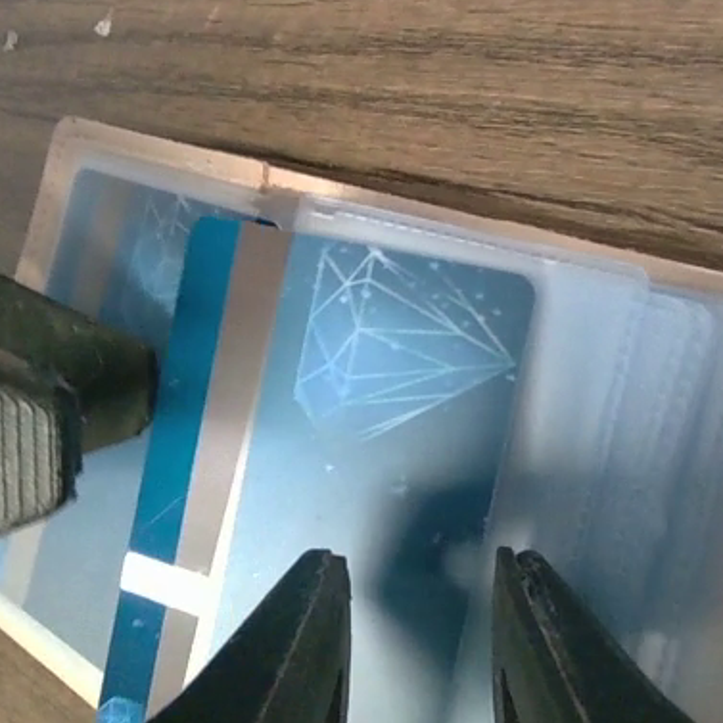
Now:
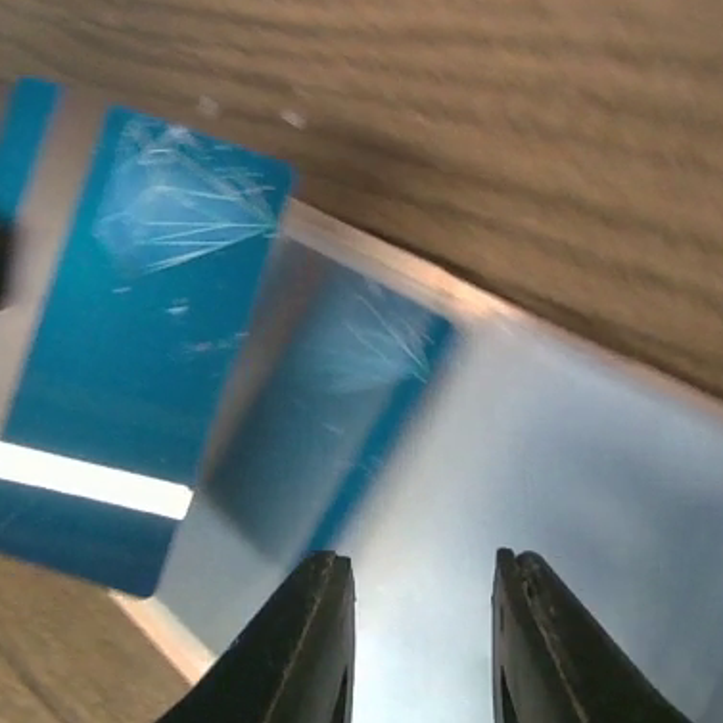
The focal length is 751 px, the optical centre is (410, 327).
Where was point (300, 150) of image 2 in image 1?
[118, 66]
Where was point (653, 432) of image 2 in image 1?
[595, 336]
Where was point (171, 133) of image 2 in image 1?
moved
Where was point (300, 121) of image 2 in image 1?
[110, 29]
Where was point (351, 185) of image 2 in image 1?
[183, 93]
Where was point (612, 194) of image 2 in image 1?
[495, 18]
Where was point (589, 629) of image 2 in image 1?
on the gripper
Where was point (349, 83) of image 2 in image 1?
out of view
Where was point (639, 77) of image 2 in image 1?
out of view
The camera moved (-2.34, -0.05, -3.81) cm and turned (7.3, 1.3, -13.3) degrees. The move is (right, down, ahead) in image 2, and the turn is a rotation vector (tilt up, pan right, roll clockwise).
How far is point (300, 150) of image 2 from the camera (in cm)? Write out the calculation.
Match in image 1: (118, 66)
Lens distortion: small
With the camera's turn undone = (118, 66) rotated by (-7.3, -1.3, 13.3) degrees = (166, 108)
Shift in x = 166 − 300 = -134 px
Pixels from centre = 166 − 410 = -244 px
Depth = (focal length × move right − pixels from centre × move ahead) / shift = (751 × (-2.34) − (-244) × (-3.81)) / (-134) = (-1757.34 − 929.64) / (-134) = -2686.98 / (-134) = 20.1 cm
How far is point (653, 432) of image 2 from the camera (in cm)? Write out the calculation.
Match in image 1: (595, 336)
Lens distortion: small
With the camera's turn undone = (595, 336) rotated by (-7.3, -1.3, 13.3) degrees = (561, 472)
Shift in x = 561 − 653 = -92 px
Pixels from centre = 561 − 410 = 151 px
Depth = (focal length × move right − pixels from centre × move ahead) / shift = (751 × (-2.34) − 151 × (-3.81)) / (-92) = (-1757.34 − (-575.31)) / (-92) = -1182.03 / (-92) = 12.8 cm
